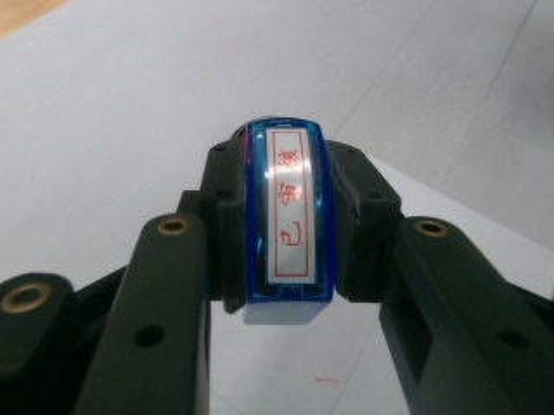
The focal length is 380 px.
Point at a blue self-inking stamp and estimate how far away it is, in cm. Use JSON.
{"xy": [289, 249], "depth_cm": 8.7}
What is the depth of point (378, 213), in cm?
8.3
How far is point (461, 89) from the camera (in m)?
0.342
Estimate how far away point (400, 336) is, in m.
0.078
